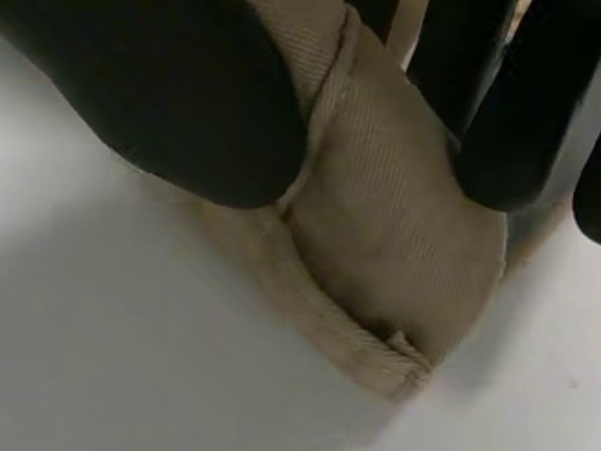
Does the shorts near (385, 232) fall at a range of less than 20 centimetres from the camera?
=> Yes
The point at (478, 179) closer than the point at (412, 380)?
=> Yes
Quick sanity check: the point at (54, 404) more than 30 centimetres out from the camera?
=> No
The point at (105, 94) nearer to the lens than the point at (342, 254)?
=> Yes
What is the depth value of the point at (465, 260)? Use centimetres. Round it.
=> Approximately 12 centimetres
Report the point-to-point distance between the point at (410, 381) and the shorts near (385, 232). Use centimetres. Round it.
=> Approximately 3 centimetres
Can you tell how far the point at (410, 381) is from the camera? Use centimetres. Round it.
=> Approximately 14 centimetres
